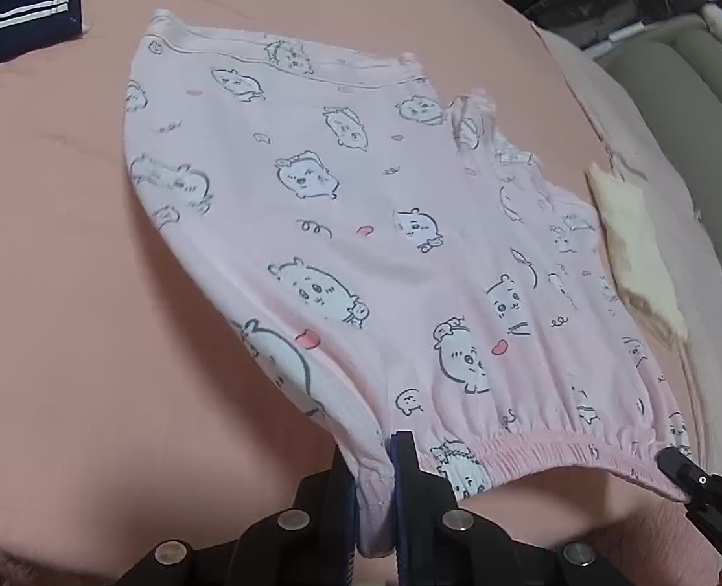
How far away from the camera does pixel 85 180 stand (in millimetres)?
188

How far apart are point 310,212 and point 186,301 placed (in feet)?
0.29

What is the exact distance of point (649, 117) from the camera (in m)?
0.93

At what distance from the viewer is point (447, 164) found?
0.34 metres

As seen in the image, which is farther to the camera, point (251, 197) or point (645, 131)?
point (645, 131)

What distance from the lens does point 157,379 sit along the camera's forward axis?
17.0 cm

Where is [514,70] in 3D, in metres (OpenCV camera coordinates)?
(0.268, -0.408, 0.599)

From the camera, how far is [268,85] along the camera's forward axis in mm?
291

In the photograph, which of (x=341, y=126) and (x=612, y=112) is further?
(x=612, y=112)

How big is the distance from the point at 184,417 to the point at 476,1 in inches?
40.57

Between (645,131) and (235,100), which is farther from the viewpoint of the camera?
(645,131)

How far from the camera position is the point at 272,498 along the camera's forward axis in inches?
6.76

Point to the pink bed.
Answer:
(21, 283)

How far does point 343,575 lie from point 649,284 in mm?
580

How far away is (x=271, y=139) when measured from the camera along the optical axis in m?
0.26

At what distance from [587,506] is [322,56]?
487 mm

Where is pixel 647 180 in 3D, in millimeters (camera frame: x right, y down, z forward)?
(636, -270, 700)

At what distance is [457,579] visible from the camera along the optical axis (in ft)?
0.20
